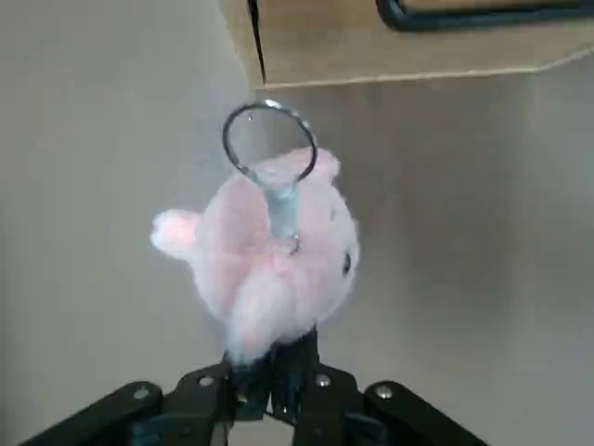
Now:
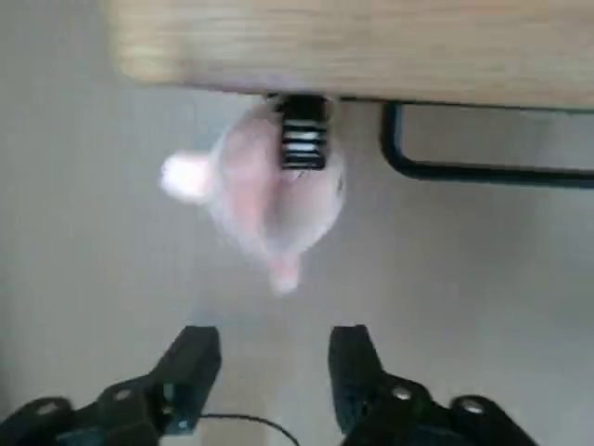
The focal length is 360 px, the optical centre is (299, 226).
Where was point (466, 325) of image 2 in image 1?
[492, 296]
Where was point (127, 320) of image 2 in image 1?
[139, 337]
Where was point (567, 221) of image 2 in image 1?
[566, 173]
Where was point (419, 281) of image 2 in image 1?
[434, 253]
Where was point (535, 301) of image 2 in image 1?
[556, 260]
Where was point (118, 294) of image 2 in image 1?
[128, 308]
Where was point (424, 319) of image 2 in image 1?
[448, 295]
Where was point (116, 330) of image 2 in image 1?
[128, 350]
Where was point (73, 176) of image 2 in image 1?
[80, 187]
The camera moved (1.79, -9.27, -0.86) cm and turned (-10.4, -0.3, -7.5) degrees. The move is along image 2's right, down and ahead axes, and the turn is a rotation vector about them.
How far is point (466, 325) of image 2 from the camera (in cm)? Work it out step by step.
Match in image 1: (492, 296)
Lens distortion: small
Without the rotation = (492, 296) rotated by (10.4, 0.3, 7.5) degrees = (483, 254)
Disparity in y = 254 - 325 = -71 px
Pixels from centre = 254 - 226 = 28 px
Depth = (focal length · move down - pixels from centre · move ahead) / disparity = (360 · (-9.27) - 28 · (-0.86)) / (-71) = (-3337.2 - (-24.08)) / (-71) = -3313.12 / (-71) = 46.7 cm
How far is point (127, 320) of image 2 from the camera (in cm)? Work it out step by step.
Match in image 1: (139, 337)
Lens distortion: small
Without the rotation = (139, 337) rotated by (10.4, 0.3, 7.5) degrees = (138, 248)
Disparity in y = 248 - 320 = -72 px
Pixels from centre = 248 - 226 = 22 px
Depth = (focal length · move down - pixels from centre · move ahead) / disparity = (360 · (-9.27) - 22 · (-0.86)) / (-72) = (-3337.2 - (-18.92)) / (-72) = -3318.28 / (-72) = 46.1 cm
